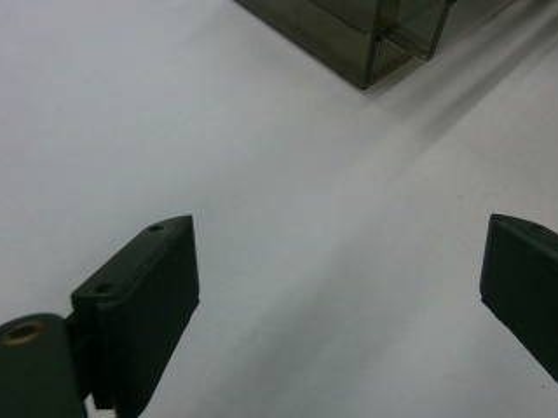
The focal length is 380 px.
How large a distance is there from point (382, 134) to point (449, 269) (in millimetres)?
82

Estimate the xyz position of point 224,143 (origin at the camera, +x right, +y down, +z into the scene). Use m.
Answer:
(-0.029, -0.035, 0.206)

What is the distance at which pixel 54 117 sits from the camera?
221mm

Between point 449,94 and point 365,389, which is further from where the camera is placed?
point 449,94

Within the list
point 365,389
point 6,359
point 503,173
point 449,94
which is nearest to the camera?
point 6,359

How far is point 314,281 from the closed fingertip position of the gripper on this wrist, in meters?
0.06

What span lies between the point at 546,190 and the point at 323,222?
0.383ft

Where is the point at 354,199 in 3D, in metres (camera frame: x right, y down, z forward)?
(0.038, -0.005, 0.185)

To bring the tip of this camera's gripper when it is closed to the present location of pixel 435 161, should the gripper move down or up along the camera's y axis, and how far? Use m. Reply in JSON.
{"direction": "up", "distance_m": 0.033}

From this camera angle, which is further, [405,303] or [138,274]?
[405,303]

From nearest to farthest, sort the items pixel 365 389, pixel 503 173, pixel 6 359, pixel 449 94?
1. pixel 6 359
2. pixel 365 389
3. pixel 503 173
4. pixel 449 94

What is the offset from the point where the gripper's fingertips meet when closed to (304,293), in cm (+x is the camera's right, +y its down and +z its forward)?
(-0.8, 2.9, 5.0)

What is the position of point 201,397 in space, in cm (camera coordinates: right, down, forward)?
(-2.9, 7.1, 14.4)

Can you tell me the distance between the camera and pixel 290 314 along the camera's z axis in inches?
6.22

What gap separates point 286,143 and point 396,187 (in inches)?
2.46

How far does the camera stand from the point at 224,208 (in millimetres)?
186

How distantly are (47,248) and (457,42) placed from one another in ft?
0.87

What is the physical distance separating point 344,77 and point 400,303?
14.1 centimetres

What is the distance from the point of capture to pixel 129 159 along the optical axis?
203 millimetres

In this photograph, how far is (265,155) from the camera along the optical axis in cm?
20.1

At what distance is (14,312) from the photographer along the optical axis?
165mm

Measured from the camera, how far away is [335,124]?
0.688 feet

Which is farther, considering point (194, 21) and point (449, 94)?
point (194, 21)

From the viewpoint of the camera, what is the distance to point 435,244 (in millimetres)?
170

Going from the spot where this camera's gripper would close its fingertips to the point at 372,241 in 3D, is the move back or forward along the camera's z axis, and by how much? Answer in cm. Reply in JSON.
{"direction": "forward", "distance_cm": 6.0}

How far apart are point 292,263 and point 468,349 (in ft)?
0.27

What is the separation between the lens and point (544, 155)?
19.3 cm
